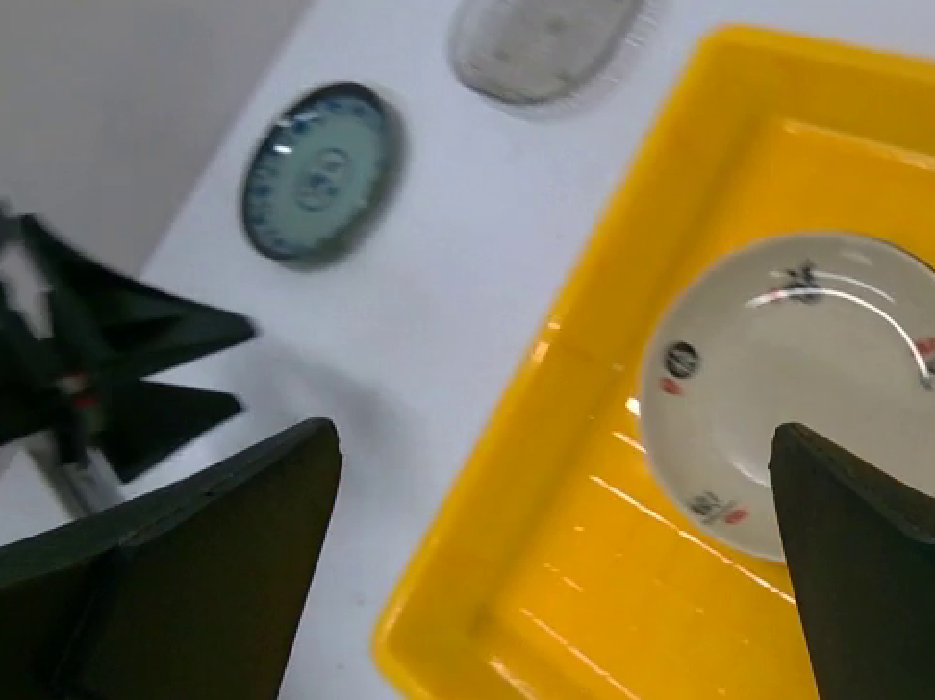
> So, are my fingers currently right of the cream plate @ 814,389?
nope
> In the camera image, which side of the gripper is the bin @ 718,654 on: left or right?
right
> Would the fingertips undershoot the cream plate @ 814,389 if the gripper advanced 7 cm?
yep
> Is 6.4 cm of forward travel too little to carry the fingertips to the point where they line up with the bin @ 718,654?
nope
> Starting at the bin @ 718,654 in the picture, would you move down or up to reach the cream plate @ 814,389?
up
